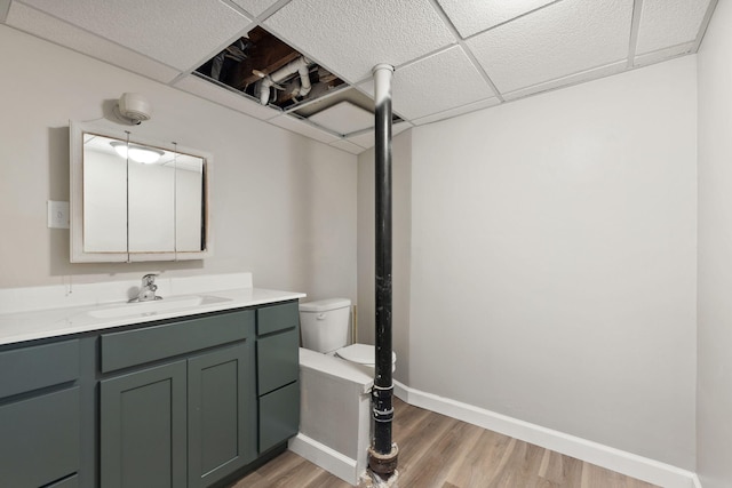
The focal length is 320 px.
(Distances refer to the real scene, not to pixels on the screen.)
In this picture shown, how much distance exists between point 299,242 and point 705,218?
2.42 m

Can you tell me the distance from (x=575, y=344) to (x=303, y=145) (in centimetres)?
241

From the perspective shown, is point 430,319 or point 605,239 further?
point 430,319

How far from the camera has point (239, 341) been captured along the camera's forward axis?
5.37ft

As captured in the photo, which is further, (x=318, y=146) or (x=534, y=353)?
(x=318, y=146)

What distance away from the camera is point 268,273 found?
7.85ft

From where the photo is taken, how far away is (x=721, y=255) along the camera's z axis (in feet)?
4.21

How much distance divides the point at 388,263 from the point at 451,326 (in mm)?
946

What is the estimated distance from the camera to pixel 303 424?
1.95 meters

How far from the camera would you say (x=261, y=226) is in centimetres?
236

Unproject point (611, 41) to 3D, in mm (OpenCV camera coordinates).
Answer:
(1166, -962, 1517)

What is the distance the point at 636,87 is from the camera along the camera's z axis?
5.71 feet

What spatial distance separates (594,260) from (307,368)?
5.95 ft

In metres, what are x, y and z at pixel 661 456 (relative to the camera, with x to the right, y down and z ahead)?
(1.54, 1.11, 1.67)

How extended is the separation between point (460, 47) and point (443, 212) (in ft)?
3.71

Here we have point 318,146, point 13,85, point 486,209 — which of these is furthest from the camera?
point 318,146

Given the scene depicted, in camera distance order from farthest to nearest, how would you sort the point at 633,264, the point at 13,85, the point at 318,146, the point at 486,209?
the point at 318,146, the point at 486,209, the point at 633,264, the point at 13,85

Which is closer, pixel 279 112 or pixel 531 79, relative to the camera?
pixel 531 79

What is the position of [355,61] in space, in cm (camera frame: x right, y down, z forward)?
(-6, -96, 167)

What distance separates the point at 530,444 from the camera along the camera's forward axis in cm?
201

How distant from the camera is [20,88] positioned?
1432 mm

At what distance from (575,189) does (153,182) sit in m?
2.45

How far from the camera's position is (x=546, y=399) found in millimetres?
1994
